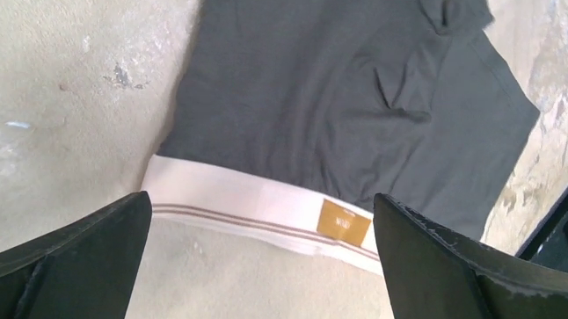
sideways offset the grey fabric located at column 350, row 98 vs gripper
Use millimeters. Should be 59 mm right.
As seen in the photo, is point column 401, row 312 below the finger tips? Yes.
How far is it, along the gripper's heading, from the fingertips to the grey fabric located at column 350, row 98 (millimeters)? 125 mm.
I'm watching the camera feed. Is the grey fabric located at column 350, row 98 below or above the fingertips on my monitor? The grey fabric located at column 350, row 98 appears above the fingertips in the photo.
